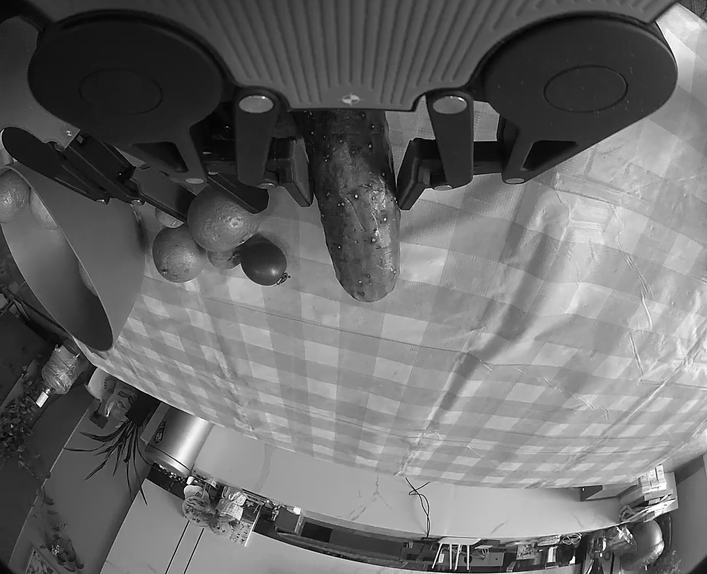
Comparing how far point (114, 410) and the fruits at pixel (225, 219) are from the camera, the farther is point (114, 410).
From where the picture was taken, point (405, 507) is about 128.9 cm away.
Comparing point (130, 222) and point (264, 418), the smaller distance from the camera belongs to point (130, 222).
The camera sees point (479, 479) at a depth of 38.8 cm.
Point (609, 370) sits 21.1 cm from the camera.
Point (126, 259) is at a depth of 21.0 cm.
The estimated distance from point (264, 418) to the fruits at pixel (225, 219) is 32.0 cm.
